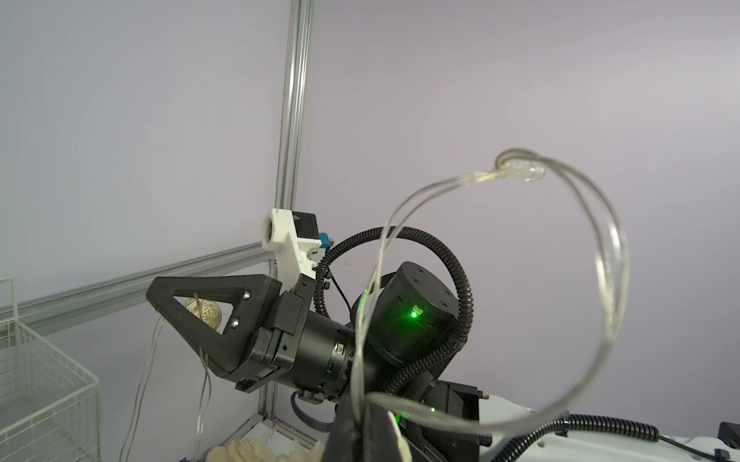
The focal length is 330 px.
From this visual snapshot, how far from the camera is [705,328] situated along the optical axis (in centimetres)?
48.2

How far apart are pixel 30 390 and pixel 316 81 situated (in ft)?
1.95

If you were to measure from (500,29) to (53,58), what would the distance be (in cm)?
57.8

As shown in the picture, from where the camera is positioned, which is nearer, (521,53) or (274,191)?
(521,53)

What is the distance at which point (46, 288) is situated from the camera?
1.201ft

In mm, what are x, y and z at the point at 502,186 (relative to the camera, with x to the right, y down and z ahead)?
(222, -71, 556)

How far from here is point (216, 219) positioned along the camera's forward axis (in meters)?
0.57

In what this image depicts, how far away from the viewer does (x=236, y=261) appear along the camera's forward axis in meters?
0.61

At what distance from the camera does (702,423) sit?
19.67 inches

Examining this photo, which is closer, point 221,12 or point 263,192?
point 221,12

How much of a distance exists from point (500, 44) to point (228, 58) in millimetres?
433

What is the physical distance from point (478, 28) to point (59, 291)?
671 mm

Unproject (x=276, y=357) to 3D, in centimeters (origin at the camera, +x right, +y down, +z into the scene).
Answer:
(-6.0, 7.6, 21.1)

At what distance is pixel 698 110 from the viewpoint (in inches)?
17.64

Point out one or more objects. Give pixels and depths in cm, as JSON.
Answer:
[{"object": "green light", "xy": [413, 314], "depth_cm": 24.1}]

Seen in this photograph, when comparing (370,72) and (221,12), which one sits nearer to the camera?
(221,12)

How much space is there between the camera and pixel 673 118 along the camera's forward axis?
18.08 inches

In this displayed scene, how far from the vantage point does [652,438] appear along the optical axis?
257 millimetres
